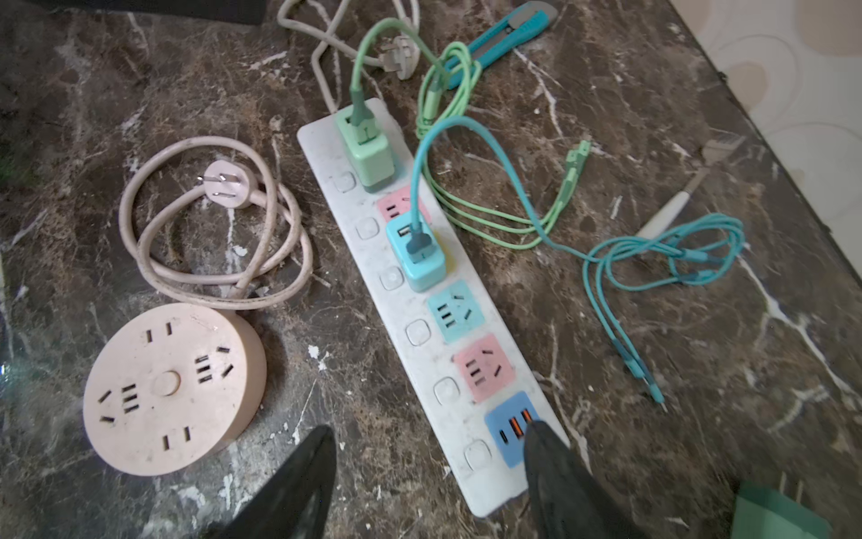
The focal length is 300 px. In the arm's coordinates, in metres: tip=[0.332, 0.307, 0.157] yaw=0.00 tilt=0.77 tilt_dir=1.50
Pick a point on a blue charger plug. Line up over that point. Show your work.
Blue charger plug: at (420, 261)
Where the gripper would land: (413, 396)
Gap right in the picture: about 0.000 m
Gap up in the picture: about 0.076 m
Picture right, in the arm's axes = (cos(yaw), sin(yaw)) = (cos(0.00), sin(0.00)) = (1.000, 0.000)
Picture up, in the arm's axes = (-sin(yaw), cos(yaw)) = (0.000, 1.000)
Move = gap right * picture right + gap up * picture up = 0.000 * (1.000, 0.000) + 0.076 * (0.000, 1.000) = (0.000, 0.076) m
Goal = tip + move = (0.332, 0.307) + (0.000, 0.076) = (0.332, 0.383) m
Distance to move = sqrt(0.000^2 + 0.076^2) = 0.076 m
Lined up already (within 0.02 m)? 0.076 >= 0.02, so no
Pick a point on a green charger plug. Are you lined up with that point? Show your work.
Green charger plug: at (371, 159)
Where the gripper would land: (413, 396)
Gap right in the picture: about -0.032 m
Gap up in the picture: about 0.144 m
Picture right, in the arm's axes = (cos(yaw), sin(yaw)) = (cos(0.00), sin(0.00)) = (1.000, 0.000)
Picture up, in the arm's axes = (-sin(yaw), cos(yaw)) = (0.000, 1.000)
Move = gap right * picture right + gap up * picture up = -0.032 * (1.000, 0.000) + 0.144 * (0.000, 1.000) = (-0.032, 0.144) m
Goal = tip + move = (0.332, 0.307) + (-0.032, 0.144) = (0.300, 0.451) m
Distance to move = sqrt((-0.032)^2 + 0.144^2) = 0.148 m
Lined up (within 0.02 m)? 0.148 >= 0.02, so no
